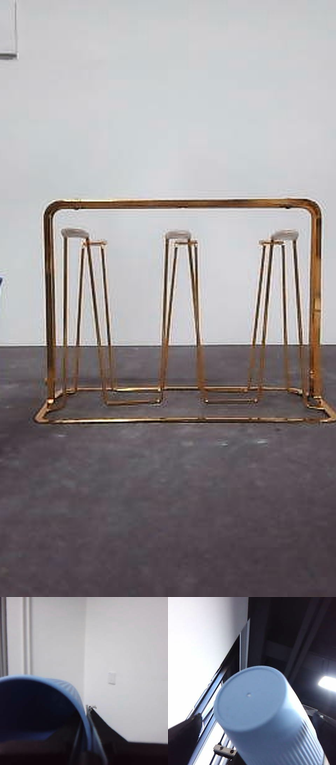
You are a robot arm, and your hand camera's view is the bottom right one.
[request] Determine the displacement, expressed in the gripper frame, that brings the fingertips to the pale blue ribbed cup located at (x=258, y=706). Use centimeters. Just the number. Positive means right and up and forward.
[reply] (0.1, 2.3, -2.4)
